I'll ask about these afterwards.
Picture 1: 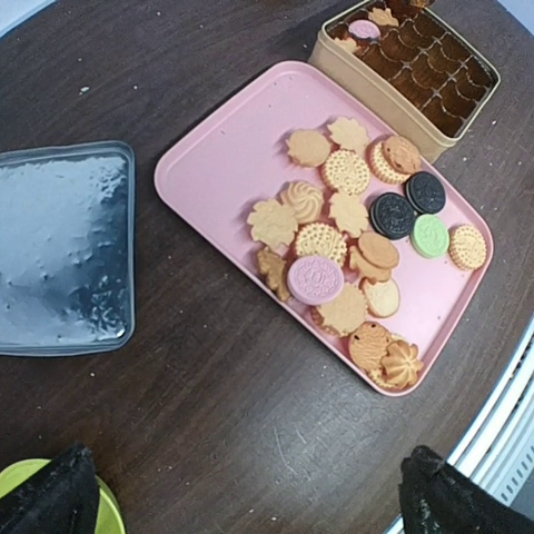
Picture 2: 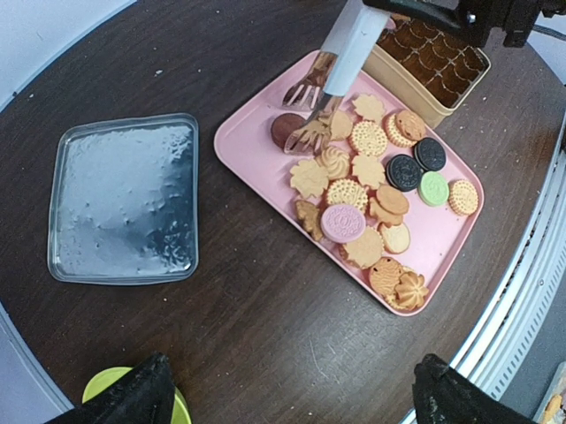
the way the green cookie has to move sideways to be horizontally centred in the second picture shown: left.
